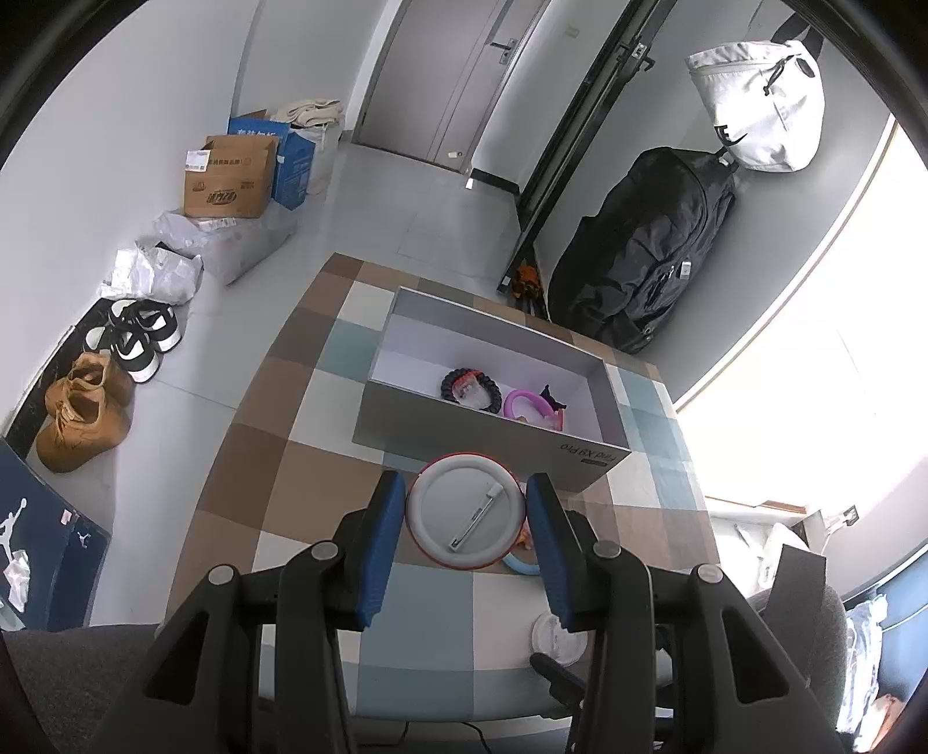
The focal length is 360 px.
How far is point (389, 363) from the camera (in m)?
0.280
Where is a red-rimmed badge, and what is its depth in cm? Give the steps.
Location: (466, 518)
Opposite edges: (415, 480), (513, 543)
Apparent span = √((513 − 415)² + (543 − 480)²) = 117 px
True span ≈ 4.0 cm
Distance = focal length × true span / apparent span = 360 × 4.0 / 117 = 12.3 cm
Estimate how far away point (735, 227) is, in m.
0.421
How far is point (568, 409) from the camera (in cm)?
31.4
